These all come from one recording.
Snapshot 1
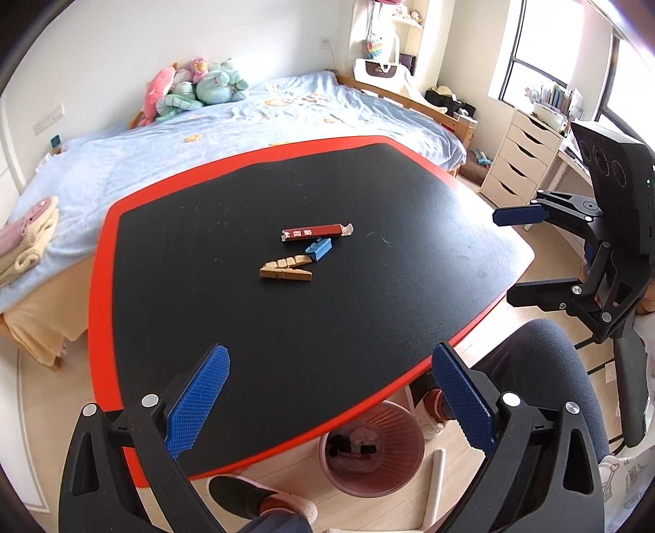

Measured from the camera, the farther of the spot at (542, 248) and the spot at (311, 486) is the spot at (542, 248).
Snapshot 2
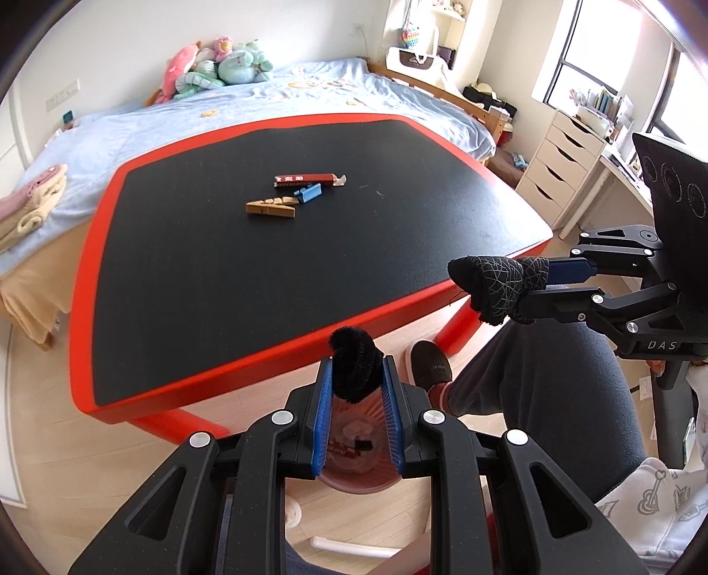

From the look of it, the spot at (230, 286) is 23.6 cm from the camera.
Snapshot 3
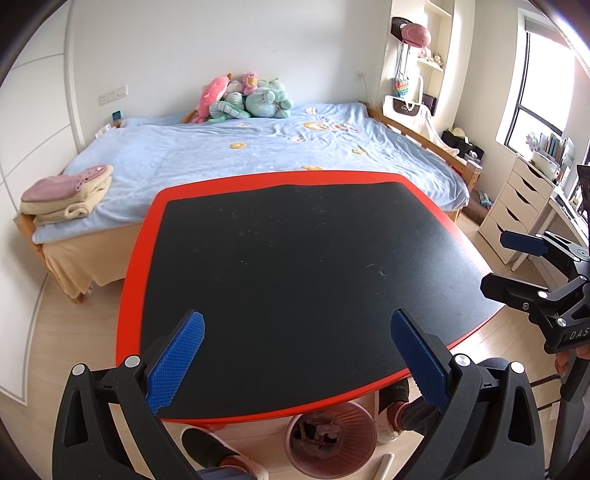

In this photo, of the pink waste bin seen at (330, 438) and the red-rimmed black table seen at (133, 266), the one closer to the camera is the red-rimmed black table.
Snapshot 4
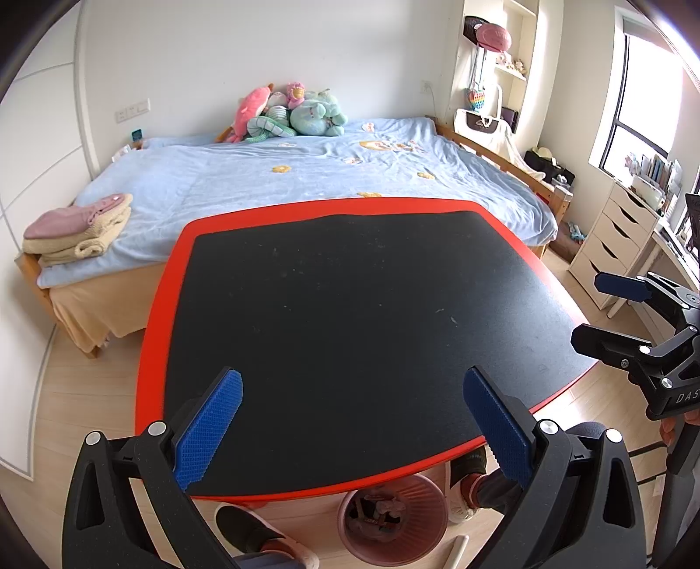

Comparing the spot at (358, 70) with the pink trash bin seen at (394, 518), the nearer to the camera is the pink trash bin seen at (394, 518).
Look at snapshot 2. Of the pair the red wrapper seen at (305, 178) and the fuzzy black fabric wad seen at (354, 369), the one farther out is the red wrapper.
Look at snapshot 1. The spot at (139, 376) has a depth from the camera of 19.5 cm.
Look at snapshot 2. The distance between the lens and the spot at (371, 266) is 27.4 cm.
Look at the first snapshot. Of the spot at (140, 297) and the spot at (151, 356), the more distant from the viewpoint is the spot at (140, 297).
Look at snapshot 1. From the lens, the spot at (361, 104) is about 102.6 cm away.
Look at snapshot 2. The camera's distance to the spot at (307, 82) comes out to 99.5 cm.
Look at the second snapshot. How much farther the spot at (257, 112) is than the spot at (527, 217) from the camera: 27.2 cm.
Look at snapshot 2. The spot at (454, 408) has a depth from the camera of 47.6 cm.
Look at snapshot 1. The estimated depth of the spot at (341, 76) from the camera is 124.8 cm.
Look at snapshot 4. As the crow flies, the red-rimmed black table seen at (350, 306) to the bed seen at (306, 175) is 62.7 cm.
